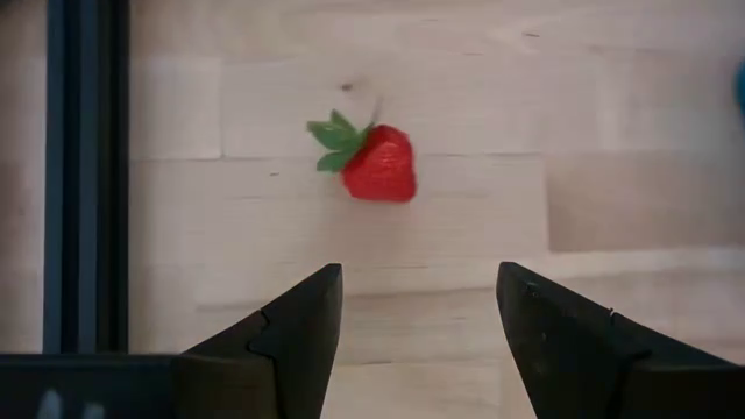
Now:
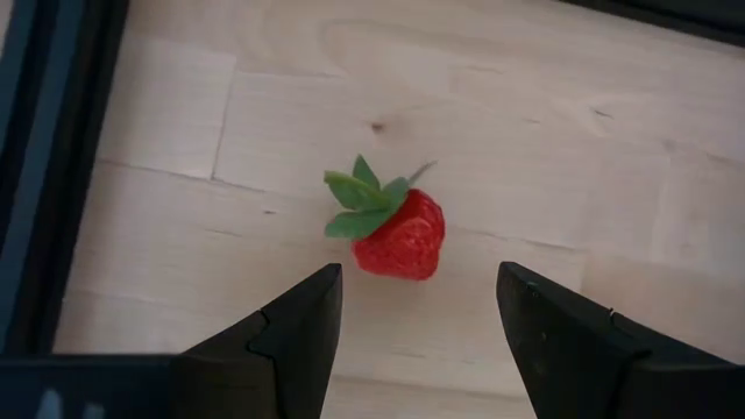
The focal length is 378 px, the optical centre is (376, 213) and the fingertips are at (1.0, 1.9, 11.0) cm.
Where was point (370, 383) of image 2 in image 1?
[384, 297]
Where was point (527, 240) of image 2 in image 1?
[489, 153]
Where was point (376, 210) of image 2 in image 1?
[355, 146]
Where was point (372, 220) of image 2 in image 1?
[351, 152]
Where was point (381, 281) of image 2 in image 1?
[369, 204]
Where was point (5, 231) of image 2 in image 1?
[78, 227]
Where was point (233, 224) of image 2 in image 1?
[247, 189]
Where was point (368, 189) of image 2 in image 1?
[345, 131]
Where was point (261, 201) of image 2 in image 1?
[266, 167]
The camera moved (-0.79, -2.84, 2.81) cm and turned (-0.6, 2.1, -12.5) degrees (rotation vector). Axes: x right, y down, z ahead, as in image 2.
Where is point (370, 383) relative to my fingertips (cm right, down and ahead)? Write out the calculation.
Same point in image 1: (384, 297)
Lens distortion: small
With the camera's turn undone = (384, 297) rotated by (0.6, -2.1, 12.5) degrees = (352, 291)
Parallax in y = 291 - 383 = -92 px
Pixels from centre = 291 - 213 = 78 px
Depth = (focal length * move down - pixels from centre * move ahead) / parallax = (378 * (-2.84) - 78 * 2.81) / (-92) = (-1073.52 - 219.18) / (-92) = -1292.7 / (-92) = 14.1 cm
Right of the camera = (x - centre x) * depth / focal length = (370 - 376) * 14.1 / 378 = -0.2 cm
Down from the camera = (y - centre y) * depth / focal length = (383 - 213) * 14.1 / 378 = 6.3 cm
From the fingertips = (right, down, depth) - fingertips = (-0.2, 6.3, 14.1) - (1.0, 1.9, 11.0) = (-1.2, 4.4, 3.1) cm
Between the fingers? no
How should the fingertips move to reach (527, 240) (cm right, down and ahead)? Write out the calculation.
Same point in image 1: (489, 153)
Lens distortion: small
With the camera's turn undone = (489, 153) rotated by (0.6, -2.1, 12.5) degrees = (485, 174)
Parallax in y = 174 - 240 = -66 px
Pixels from centre = 174 - 213 = -39 px
Depth = (focal length * move down - pixels from centre * move ahead) / parallax = (378 * (-2.84) - (-39) * 2.81) / (-66) = (-1073.52 - (-109.59)) / (-66) = -963.93 / (-66) = 14.6 cm
Right of the camera = (x - centre x) * depth / focal length = (527 - 376) * 14.6 / 378 = 5.8 cm
Down from the camera = (y - centre y) * depth / focal length = (240 - 213) * 14.6 / 378 = 1.0 cm
From the fingertips = (right, down, depth) - fingertips = (5.8, 1.0, 14.6) - (1.0, 1.9, 11.0) = (4.8, -0.9, 3.6) cm
Between the fingers? no
